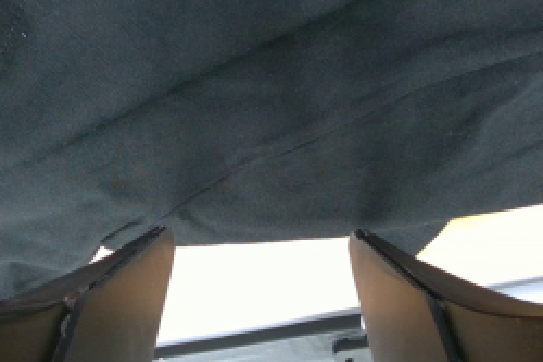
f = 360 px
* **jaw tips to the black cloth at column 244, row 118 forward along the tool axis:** 2 centimeters
